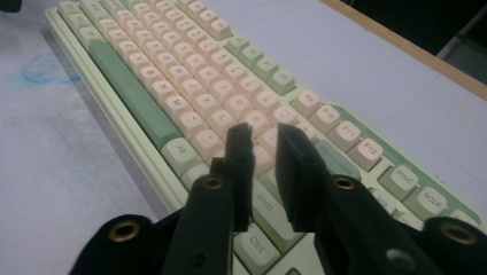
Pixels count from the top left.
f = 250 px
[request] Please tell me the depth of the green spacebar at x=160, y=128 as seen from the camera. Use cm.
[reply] The green spacebar at x=160, y=128 sits about 16.1 centimetres away.
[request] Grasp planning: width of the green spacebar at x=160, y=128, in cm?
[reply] Something like 1.8 centimetres.
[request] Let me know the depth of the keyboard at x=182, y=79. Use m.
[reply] The depth is 0.193 metres.
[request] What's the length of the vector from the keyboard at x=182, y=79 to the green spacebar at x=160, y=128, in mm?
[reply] Somewhere around 51 millimetres.
